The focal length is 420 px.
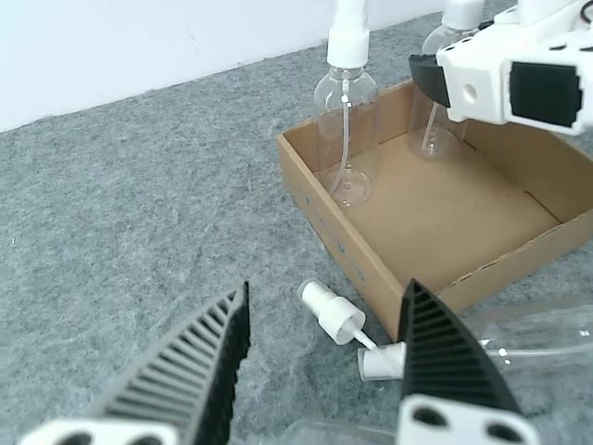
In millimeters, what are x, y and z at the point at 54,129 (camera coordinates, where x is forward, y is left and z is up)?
(442, 254, 102)

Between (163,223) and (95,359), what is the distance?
116mm

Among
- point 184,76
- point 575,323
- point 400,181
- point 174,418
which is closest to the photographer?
point 174,418

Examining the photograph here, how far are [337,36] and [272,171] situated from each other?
0.474ft

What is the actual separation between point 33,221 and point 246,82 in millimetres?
250

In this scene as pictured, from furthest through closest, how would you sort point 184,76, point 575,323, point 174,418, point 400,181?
point 184,76
point 400,181
point 575,323
point 174,418

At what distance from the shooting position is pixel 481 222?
325mm

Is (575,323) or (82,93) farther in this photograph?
(82,93)

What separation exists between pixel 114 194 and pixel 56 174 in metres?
0.072

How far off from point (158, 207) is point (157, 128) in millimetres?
108

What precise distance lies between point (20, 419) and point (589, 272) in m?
0.374

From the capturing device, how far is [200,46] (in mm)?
485

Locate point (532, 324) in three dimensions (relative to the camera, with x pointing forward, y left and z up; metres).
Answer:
(0.253, -0.143, -0.060)

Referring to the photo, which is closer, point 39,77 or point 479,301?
point 479,301

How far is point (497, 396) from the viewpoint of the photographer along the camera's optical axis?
0.080 meters

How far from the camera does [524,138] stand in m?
0.313

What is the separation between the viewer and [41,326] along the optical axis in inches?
12.01

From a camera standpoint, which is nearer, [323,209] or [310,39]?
[323,209]

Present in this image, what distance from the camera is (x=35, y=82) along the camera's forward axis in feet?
1.496

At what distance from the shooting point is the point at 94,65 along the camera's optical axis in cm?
46.3

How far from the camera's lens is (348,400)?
0.798 ft

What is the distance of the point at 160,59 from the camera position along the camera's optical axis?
48.1 centimetres

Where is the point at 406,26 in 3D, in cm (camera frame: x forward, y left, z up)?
(51.1, -13.5, 24.3)
